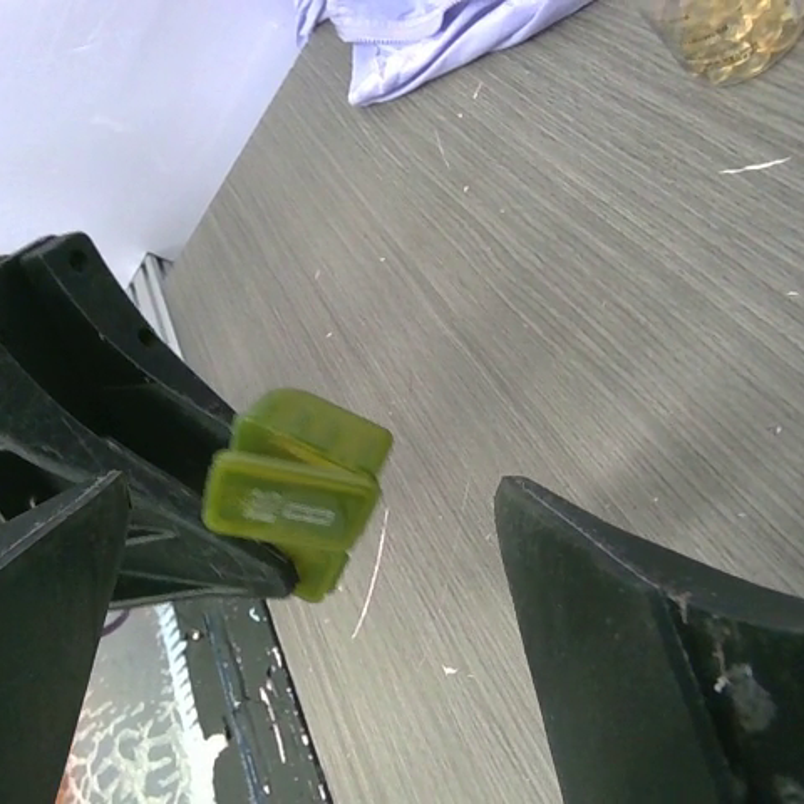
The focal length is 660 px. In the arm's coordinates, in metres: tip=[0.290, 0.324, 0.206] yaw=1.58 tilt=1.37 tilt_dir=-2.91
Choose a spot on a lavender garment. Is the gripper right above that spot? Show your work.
Lavender garment: at (407, 42)
Spot straight below the gripper: (371, 504)
Offset right in the picture ≈ -0.083 m (measured parallel to the ground, though from here the point appears right of the landing spot)
Offset up in the picture ≈ 0.366 m
Picture right, in the arm's axes = (cos(yaw), sin(yaw)) = (cos(1.58), sin(1.58)) = (-0.009, 1.000)
Picture up, in the arm's axes = (-sin(yaw), cos(yaw)) = (-1.000, -0.009)
Move = offset right × picture right + offset up × picture up = -0.083 × (-0.009, 1.000) + 0.366 × (-1.000, -0.009) = (-0.365, -0.086) m
Target = tip + move = (0.290, 0.324) + (-0.365, -0.086) = (-0.075, 0.238) m
Length of the move = √((-0.365)² + (-0.086)²) = 0.375 m
Lined up (within 0.02 m)? 0.375 ≥ 0.02, so no
